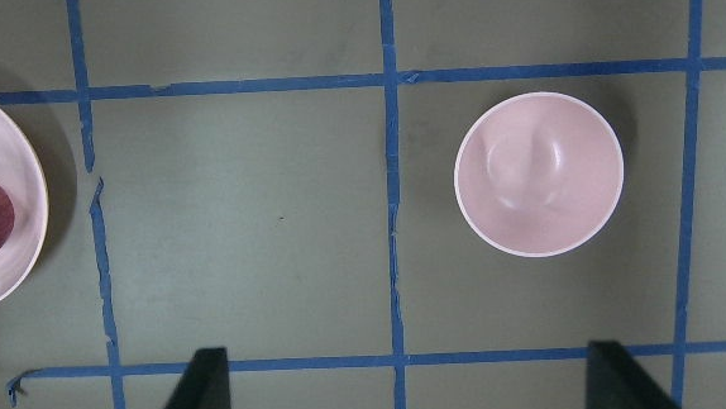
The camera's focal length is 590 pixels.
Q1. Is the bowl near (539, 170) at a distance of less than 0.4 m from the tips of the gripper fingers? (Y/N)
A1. Y.

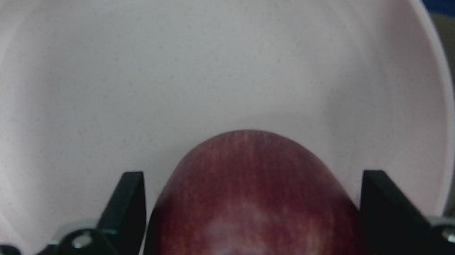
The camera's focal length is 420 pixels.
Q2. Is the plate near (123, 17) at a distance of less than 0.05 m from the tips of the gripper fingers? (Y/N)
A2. N.

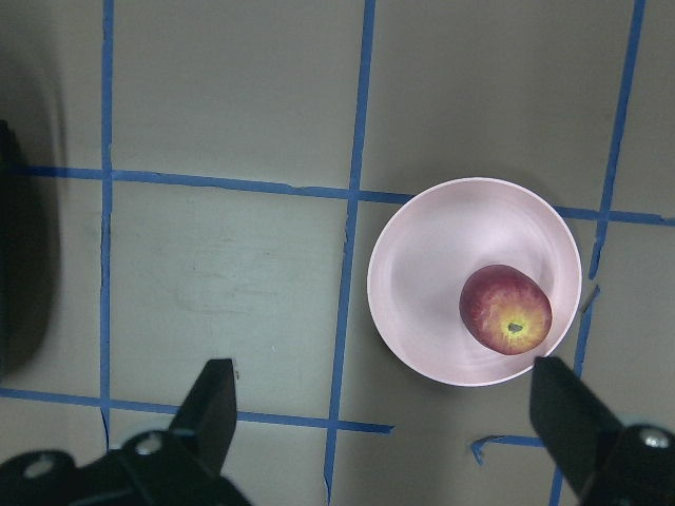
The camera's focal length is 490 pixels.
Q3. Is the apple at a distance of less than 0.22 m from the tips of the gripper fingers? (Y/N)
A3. N.

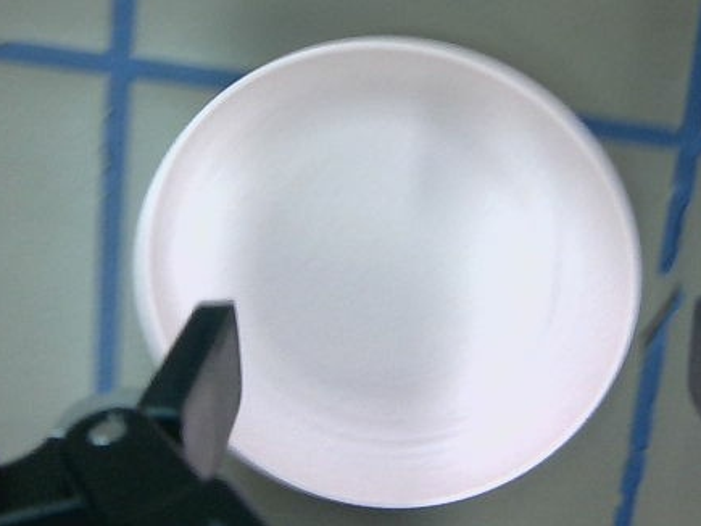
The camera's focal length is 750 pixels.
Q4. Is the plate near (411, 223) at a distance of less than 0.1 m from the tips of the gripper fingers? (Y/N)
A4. N.

